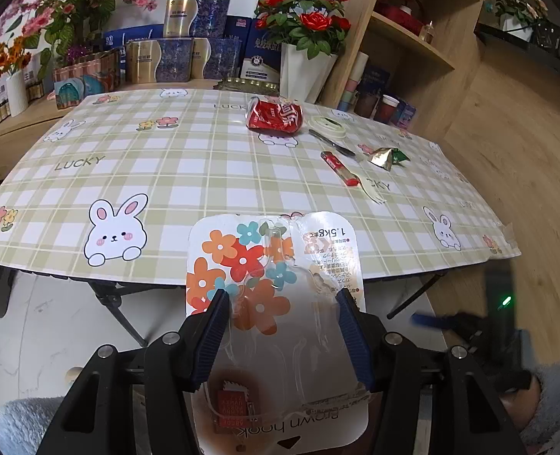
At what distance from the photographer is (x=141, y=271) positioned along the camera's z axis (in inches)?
7.06

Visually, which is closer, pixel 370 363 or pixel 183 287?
pixel 370 363

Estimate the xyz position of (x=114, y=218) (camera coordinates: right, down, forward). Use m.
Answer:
(-0.175, -0.010, 0.207)

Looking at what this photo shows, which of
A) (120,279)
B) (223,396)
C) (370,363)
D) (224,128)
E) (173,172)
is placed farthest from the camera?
(224,128)

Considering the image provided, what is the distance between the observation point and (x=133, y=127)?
338 millimetres

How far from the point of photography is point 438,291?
808mm

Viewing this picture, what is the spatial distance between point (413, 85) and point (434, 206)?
746 millimetres

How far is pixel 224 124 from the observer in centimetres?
39.8

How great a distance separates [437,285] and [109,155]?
44.30 inches

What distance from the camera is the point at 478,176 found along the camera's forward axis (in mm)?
633

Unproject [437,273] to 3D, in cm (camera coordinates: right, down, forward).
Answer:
(22.4, 6.4, 27.7)

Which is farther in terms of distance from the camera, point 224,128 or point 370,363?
point 224,128

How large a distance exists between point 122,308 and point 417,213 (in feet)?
2.595

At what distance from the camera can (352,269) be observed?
0.463 feet

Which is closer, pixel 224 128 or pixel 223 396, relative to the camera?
pixel 223 396

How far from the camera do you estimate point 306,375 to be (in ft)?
0.347

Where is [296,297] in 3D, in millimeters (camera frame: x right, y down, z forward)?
(9, 39, 127)

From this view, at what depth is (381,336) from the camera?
79 mm

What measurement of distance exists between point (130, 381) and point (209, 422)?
0.055m

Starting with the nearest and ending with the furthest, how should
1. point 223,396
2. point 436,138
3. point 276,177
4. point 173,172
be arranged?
point 223,396, point 173,172, point 276,177, point 436,138

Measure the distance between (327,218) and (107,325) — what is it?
0.712 m

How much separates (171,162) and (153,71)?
61.4 centimetres

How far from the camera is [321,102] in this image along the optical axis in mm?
721
